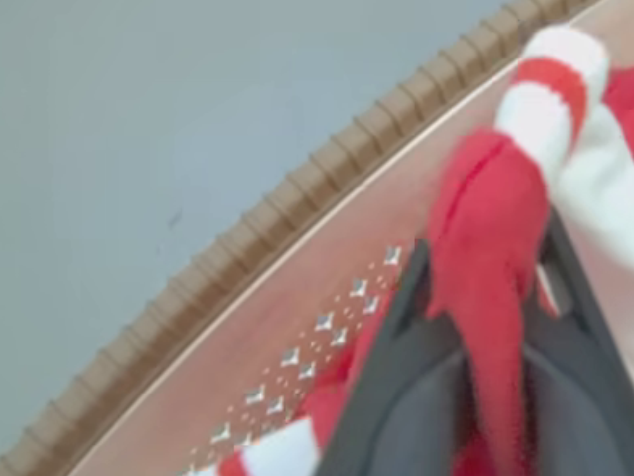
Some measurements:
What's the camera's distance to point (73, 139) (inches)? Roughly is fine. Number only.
14
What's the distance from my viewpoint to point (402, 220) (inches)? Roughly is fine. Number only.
7
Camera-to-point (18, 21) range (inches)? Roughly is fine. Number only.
15
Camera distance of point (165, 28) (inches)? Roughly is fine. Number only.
14
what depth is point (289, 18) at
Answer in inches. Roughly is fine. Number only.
14
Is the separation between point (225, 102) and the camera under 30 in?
yes
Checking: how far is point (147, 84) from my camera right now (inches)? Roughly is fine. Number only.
14
